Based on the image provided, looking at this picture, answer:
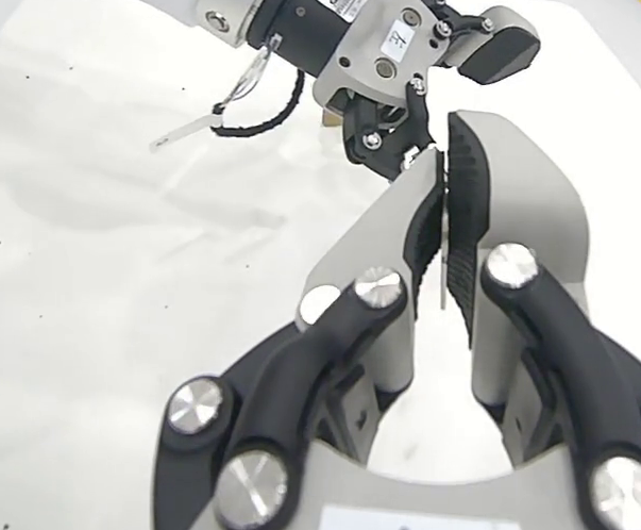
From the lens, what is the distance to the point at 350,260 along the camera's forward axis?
3.65 inches

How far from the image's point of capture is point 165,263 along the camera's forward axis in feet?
1.03

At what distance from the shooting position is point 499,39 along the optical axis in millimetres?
277

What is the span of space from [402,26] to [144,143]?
214 mm

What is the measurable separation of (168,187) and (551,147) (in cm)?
29.7

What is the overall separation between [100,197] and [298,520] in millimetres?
313

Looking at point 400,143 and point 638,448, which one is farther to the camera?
point 400,143

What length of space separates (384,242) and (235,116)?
326 mm

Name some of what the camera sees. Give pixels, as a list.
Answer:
- key (443, 283)

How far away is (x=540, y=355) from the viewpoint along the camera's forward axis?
0.08m

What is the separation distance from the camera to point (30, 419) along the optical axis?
0.871ft

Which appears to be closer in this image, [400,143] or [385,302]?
[385,302]

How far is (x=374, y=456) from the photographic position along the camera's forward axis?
250mm

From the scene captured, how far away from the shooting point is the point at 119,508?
24.2 cm

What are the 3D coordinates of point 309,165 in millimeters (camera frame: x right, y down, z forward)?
(-6, -70, 364)

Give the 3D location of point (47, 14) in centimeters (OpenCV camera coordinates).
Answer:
(-25.2, -22.5, 46.4)

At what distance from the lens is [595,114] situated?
1.392 feet

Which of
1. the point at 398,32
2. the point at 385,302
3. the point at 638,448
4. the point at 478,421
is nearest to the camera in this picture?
the point at 638,448
